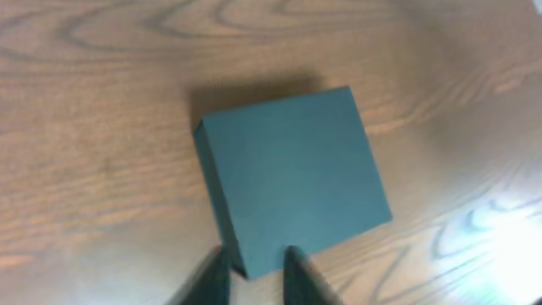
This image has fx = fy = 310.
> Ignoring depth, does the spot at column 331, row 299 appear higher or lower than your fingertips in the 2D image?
The spot at column 331, row 299 is lower in the 2D image.
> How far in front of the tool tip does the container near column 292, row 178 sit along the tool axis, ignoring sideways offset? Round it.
Close to 23 centimeters.
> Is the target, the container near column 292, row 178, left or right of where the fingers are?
Looks like right.
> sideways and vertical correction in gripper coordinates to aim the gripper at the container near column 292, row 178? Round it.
The gripper should go 4 centimeters right and 11 centimeters down.
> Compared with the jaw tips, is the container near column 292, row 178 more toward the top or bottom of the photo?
The container near column 292, row 178 is closer to the top edge than the jaw tips.
